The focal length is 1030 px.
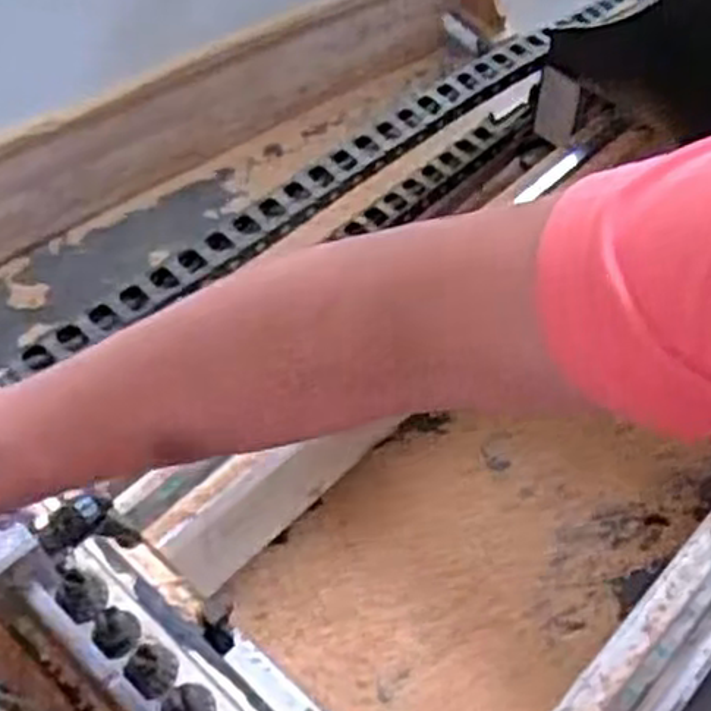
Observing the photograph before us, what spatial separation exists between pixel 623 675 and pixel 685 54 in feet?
2.92

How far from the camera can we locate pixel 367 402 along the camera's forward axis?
39.7 cm

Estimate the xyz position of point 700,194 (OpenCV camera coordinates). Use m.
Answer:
(0.105, -0.049, 0.302)

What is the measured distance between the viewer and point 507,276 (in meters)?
0.38

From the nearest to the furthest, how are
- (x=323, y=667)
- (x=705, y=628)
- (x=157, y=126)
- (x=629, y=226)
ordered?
(x=629, y=226)
(x=705, y=628)
(x=323, y=667)
(x=157, y=126)

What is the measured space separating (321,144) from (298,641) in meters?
0.98

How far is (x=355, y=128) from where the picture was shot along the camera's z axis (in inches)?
81.30

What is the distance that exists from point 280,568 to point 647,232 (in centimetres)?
124.0

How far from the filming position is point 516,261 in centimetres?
38.0

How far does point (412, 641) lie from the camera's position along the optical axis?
1.44 m

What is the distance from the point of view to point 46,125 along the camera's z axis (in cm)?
171.8

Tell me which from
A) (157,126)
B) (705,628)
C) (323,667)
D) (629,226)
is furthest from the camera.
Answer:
(157,126)

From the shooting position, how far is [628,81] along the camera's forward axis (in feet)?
5.08

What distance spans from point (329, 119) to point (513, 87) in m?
0.44

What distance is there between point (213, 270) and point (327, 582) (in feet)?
1.52

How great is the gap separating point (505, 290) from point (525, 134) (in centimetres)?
148.2

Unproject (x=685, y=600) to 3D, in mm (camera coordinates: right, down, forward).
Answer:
(378, 279, 1170)

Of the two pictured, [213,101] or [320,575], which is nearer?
[320,575]

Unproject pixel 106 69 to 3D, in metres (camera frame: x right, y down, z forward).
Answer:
(-0.422, -0.489, 1.783)

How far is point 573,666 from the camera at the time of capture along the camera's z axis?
1.40 m

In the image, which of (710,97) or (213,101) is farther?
(213,101)

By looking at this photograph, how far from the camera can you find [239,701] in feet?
2.01

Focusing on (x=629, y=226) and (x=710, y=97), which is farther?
(x=710, y=97)
